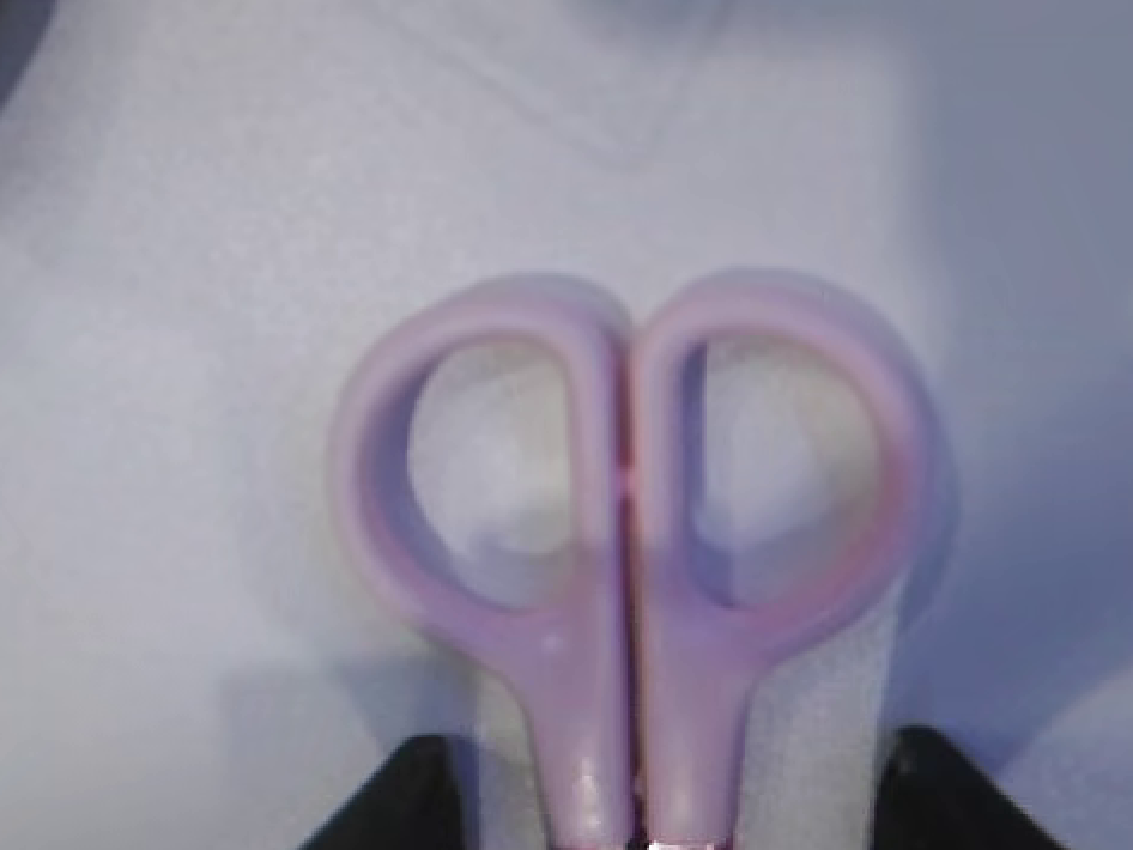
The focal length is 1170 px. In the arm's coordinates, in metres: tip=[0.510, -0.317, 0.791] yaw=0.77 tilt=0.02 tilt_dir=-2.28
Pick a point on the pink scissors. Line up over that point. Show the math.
Pink scissors: at (633, 590)
Spot straight below the gripper: (662, 767)
Gap right in the picture ≈ -0.003 m
Gap up in the picture ≈ 0.023 m
Picture right, in the arm's axes = (cos(yaw), sin(yaw)) = (cos(0.77), sin(0.77)) = (0.718, 0.696)
Picture up, in the arm's axes = (-sin(yaw), cos(yaw)) = (-0.696, 0.718)
Move = gap right * picture right + gap up * picture up = -0.003 * (0.718, 0.696) + 0.023 * (-0.696, 0.718) = (-0.018, 0.014) m
Goal = tip + move = (0.510, -0.317) + (-0.018, 0.014) = (0.492, -0.303) m
Distance to move = sqrt((-0.018)^2 + 0.014^2) = 0.023 m
Lined up to begin with (within 0.02 m)? 0.023 >= 0.02, so no
